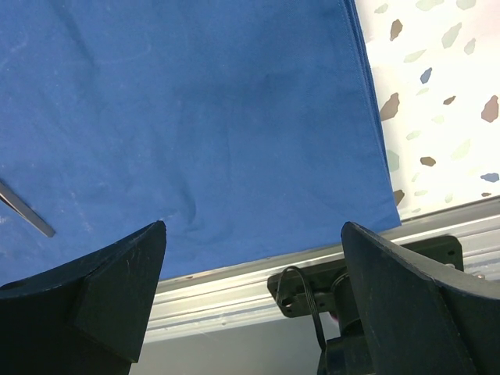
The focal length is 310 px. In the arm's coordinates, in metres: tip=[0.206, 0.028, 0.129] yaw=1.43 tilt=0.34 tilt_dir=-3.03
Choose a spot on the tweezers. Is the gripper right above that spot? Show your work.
Tweezers: pixel (9, 198)
Spot straight below the gripper: (266, 139)
Error right in the picture ~ -0.248 m
Error up in the picture ~ -0.066 m
Picture right, in the arm's axes = (cos(yaw), sin(yaw)) = (cos(1.43), sin(1.43)) = (0.140, 0.990)
Picture up, in the arm's axes = (-sin(yaw), cos(yaw)) = (-0.990, 0.140)
Move = error right * picture right + error up * picture up = -0.248 * (0.140, 0.990) + (-0.066) * (-0.990, 0.140) = (0.031, -0.255) m
Target = tip + move = (0.206, 0.028) + (0.031, -0.255) = (0.237, -0.227) m
Distance to move = sqrt(0.031**2 + (-0.255)**2) = 0.257 m
Lined up (within 0.02 m)? 0.257 >= 0.02, so no
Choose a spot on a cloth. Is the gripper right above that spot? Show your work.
Cloth: pixel (219, 119)
Spot straight below the gripper: (266, 139)
Error right in the picture ~ -0.037 m
Error up in the picture ~ 0.016 m
Picture right, in the arm's axes = (cos(yaw), sin(yaw)) = (cos(1.43), sin(1.43)) = (0.140, 0.990)
Picture up, in the arm's axes = (-sin(yaw), cos(yaw)) = (-0.990, 0.140)
Move = error right * picture right + error up * picture up = -0.037 * (0.140, 0.990) + 0.016 * (-0.990, 0.140) = (-0.021, -0.034) m
Target = tip + move = (0.206, 0.028) + (-0.021, -0.034) = (0.185, -0.006) m
Distance to move = sqrt((-0.021)**2 + (-0.034)**2) = 0.040 m
Lined up (within 0.02 m)? 0.040 >= 0.02, so no
